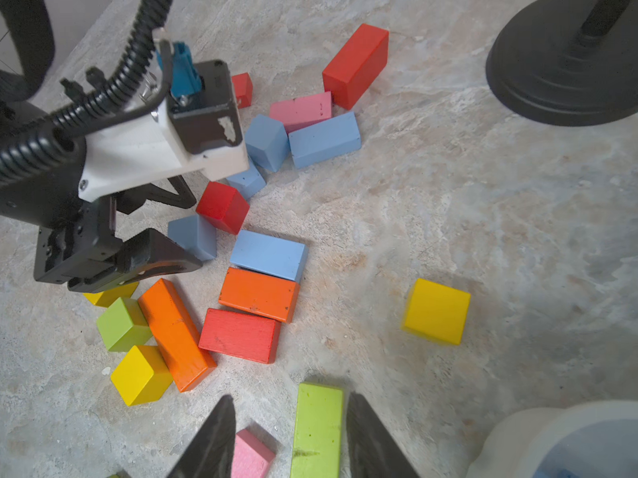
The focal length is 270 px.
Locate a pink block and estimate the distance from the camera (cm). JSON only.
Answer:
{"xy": [251, 453], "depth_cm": 17.0}

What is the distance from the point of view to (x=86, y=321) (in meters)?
0.24

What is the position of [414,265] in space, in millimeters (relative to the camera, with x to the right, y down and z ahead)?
(71, 19, 211)

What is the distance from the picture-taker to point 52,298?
10.38 inches

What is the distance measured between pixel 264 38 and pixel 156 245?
29.2 centimetres

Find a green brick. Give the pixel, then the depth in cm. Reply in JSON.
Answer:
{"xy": [317, 430], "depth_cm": 16.9}

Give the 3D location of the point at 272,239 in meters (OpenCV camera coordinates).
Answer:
(-0.040, 0.001, 0.222)

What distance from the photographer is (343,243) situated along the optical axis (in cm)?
22.7

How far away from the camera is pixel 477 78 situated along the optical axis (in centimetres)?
26.0

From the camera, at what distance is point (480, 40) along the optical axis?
27.5cm

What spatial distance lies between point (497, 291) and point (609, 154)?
0.12 m

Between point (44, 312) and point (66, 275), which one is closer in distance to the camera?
point (66, 275)

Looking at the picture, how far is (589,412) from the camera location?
4.48 inches

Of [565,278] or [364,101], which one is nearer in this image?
[565,278]

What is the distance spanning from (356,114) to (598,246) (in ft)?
0.66

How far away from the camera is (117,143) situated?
0.444 ft

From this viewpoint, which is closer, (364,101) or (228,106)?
(228,106)

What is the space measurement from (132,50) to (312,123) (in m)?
0.18

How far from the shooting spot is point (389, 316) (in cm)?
20.1
